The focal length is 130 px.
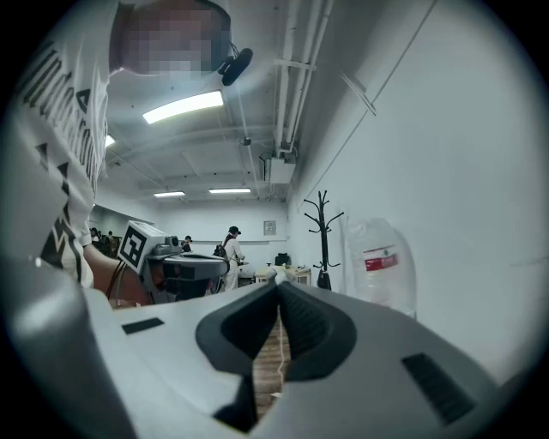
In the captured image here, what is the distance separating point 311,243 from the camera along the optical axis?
2.357m

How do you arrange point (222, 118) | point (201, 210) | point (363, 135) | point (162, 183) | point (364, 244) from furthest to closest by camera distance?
point (201, 210) → point (162, 183) → point (222, 118) → point (363, 135) → point (364, 244)

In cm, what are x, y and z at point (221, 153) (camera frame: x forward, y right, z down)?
(300.7, -143.9, -169.2)

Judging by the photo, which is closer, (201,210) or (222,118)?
(222,118)

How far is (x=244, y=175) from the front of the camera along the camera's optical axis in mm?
4081

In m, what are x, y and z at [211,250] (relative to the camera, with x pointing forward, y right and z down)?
(4.782, -2.629, 1.276)

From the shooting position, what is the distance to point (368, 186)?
0.859 m

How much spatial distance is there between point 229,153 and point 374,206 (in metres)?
3.365

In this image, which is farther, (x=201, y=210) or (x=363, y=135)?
(x=201, y=210)

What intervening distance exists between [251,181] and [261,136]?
185.8 centimetres

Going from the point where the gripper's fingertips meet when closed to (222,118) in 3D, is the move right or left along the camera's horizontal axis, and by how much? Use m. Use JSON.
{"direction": "left", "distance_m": 1.063}

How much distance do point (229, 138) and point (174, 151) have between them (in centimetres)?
158.5

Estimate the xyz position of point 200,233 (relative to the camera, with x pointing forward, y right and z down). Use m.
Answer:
(4.834, -3.147, 0.602)

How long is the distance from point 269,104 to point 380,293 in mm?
2858

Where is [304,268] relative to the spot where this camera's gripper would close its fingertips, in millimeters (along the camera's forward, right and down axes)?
(2317, 553, 929)

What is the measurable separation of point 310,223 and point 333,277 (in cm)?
119.6

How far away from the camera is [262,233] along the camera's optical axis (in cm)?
508.5

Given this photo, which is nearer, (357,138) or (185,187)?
(357,138)

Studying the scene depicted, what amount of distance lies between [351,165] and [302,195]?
1864 mm

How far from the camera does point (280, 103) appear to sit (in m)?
1.236

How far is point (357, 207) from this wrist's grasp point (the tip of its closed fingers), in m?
1.150

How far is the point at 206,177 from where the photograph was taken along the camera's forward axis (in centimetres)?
390.9

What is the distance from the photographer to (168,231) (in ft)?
15.261

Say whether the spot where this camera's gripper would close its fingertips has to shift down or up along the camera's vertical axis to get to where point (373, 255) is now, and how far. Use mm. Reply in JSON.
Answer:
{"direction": "down", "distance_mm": 130}

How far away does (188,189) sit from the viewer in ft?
13.476

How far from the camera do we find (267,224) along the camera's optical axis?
5.180 metres

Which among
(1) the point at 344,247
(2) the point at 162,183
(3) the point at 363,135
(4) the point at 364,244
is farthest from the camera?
(2) the point at 162,183
